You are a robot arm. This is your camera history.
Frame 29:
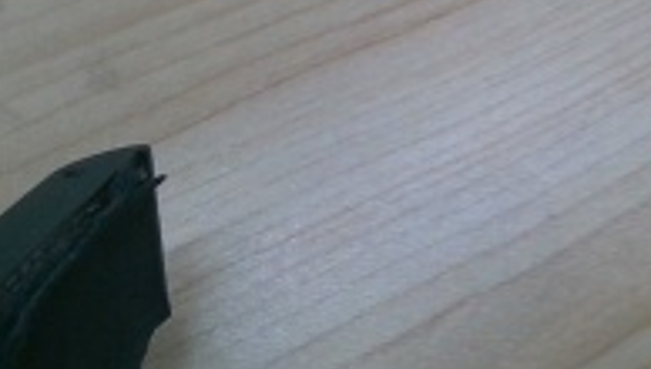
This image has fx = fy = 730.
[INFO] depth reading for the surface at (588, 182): 12.6 centimetres
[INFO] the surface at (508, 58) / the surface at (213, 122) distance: 5.6 centimetres
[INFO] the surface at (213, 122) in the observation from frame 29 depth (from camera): 12.7 centimetres
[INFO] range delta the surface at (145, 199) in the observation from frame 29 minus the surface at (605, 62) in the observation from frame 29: -4.4 centimetres
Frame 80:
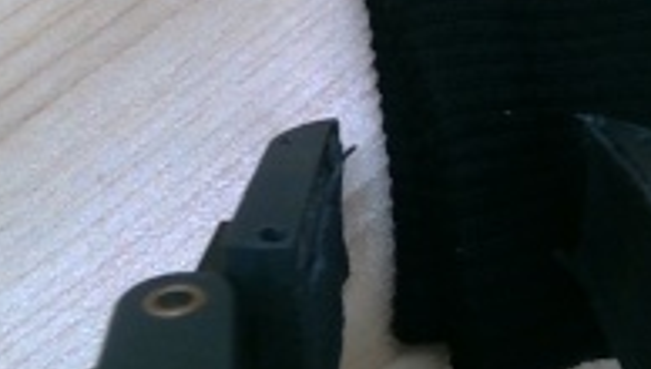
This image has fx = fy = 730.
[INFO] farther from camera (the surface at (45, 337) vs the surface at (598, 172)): the surface at (45, 337)
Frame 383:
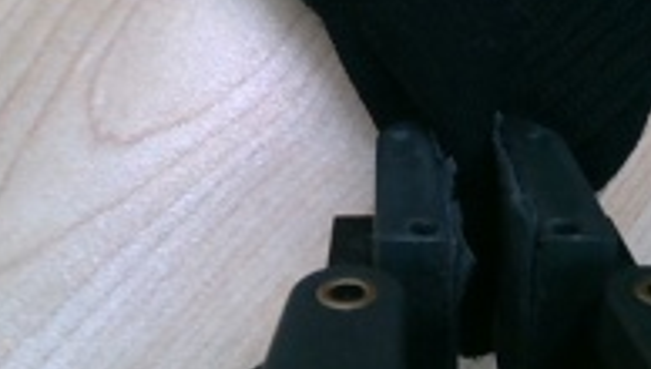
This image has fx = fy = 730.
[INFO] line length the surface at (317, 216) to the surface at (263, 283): 1.3 centimetres
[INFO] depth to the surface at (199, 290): 11.3 centimetres
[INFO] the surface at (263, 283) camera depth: 11.3 centimetres
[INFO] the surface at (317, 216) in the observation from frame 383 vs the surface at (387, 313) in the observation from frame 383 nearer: the surface at (387, 313) in the observation from frame 383
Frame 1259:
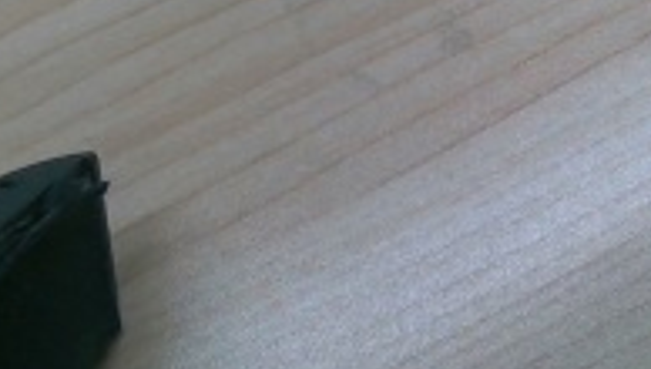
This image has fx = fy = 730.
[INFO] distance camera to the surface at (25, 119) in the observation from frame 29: 12.6 centimetres
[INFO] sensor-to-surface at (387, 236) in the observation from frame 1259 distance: 10.2 centimetres
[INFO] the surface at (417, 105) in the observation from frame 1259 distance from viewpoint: 10.9 centimetres
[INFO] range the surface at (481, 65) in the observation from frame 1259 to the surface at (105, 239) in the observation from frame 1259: 6.0 centimetres
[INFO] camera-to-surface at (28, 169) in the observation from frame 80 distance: 12.1 centimetres
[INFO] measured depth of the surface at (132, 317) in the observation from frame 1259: 10.1 centimetres
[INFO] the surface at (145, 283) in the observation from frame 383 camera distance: 11.3 centimetres
